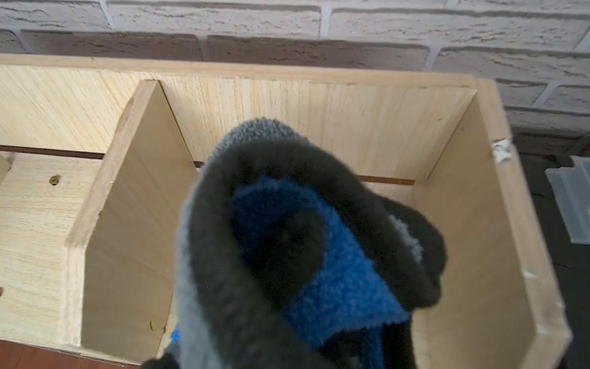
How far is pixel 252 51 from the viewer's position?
480 mm

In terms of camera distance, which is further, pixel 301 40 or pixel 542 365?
pixel 301 40

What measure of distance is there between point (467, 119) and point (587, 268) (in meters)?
0.246

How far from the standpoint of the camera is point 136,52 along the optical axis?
501 mm

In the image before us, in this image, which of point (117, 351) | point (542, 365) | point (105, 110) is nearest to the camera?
point (542, 365)

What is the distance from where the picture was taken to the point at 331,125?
218 mm

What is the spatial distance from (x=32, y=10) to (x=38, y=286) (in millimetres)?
411

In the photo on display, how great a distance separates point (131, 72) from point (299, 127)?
0.360 ft

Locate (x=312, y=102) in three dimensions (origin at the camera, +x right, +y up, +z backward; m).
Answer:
(0.010, 0.047, -0.203)

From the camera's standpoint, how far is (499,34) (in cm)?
42.5

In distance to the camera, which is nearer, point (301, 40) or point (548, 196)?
point (548, 196)

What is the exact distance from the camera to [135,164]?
17.8 cm

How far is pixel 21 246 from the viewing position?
10.28 inches

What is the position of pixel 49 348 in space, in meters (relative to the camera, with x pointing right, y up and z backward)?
(-0.176, -0.109, -0.228)

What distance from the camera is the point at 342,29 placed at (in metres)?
0.439

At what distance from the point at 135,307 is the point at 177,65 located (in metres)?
0.136

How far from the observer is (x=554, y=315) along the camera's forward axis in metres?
0.130

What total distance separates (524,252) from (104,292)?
0.623 ft

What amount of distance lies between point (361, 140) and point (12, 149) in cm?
32.3

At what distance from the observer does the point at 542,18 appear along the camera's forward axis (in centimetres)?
40.5

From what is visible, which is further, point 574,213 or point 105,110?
point 574,213

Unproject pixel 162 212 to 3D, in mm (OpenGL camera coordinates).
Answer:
(-88, -17, -215)

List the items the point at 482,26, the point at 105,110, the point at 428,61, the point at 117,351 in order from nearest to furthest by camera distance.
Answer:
1. the point at 117,351
2. the point at 105,110
3. the point at 482,26
4. the point at 428,61
